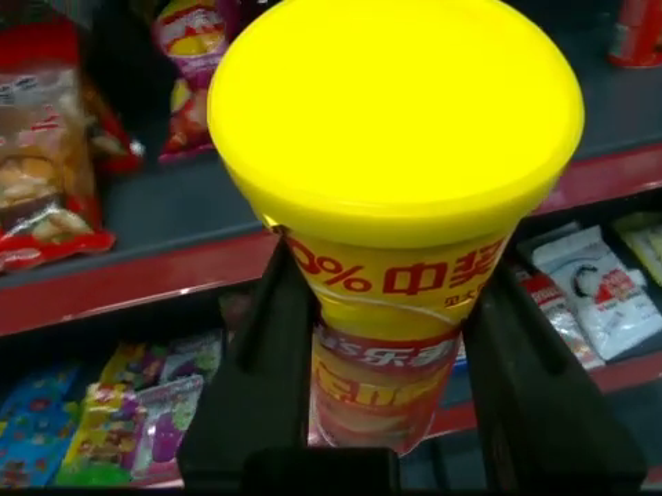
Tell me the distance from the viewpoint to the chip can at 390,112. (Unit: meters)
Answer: 0.067
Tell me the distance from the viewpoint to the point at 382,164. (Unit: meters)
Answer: 0.063
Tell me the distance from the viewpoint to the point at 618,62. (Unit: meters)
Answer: 0.526
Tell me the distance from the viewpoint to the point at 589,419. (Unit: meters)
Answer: 0.069
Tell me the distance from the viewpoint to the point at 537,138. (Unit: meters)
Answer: 0.064
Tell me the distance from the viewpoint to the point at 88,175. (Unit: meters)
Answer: 0.449
